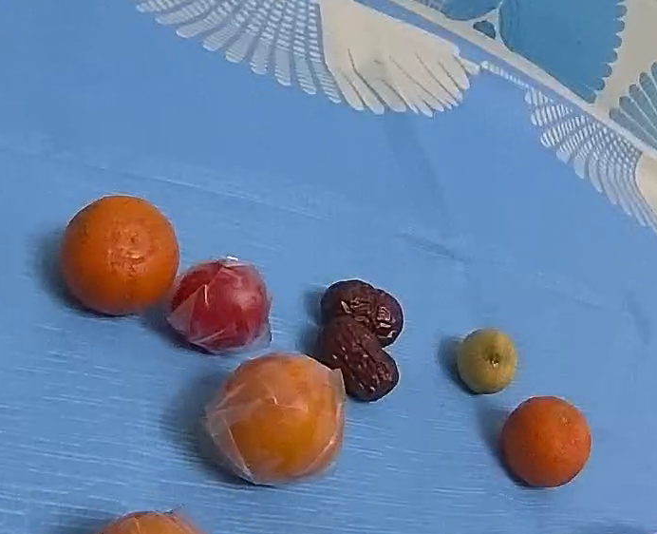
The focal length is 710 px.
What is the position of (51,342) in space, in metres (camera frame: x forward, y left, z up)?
(0.204, 0.084, -0.022)

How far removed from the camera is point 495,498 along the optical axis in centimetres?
25.1

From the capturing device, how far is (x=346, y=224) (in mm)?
321

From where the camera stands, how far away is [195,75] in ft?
1.164

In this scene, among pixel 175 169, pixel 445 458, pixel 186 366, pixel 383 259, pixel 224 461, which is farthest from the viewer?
pixel 383 259

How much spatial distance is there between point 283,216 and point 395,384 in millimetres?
91

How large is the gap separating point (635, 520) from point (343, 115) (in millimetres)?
254

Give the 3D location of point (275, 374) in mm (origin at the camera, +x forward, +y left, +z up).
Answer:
(195, 15, -30)

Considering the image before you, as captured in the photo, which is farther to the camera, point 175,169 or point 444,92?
point 444,92

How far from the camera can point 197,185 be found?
29.2 centimetres

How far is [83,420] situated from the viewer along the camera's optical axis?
19.1 cm

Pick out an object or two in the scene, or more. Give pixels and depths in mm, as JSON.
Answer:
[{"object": "wrapped red fruit", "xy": [221, 307], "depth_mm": 218}, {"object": "small orange", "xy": [547, 440], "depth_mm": 258}, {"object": "small green fruit", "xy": [487, 362], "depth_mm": 285}]

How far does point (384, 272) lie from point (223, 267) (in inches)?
4.08

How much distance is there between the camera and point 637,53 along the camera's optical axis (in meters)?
0.578

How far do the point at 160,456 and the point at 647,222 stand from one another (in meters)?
0.451

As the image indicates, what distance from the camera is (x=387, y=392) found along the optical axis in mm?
262

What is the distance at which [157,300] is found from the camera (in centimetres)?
22.3

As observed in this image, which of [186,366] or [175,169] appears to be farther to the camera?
[175,169]
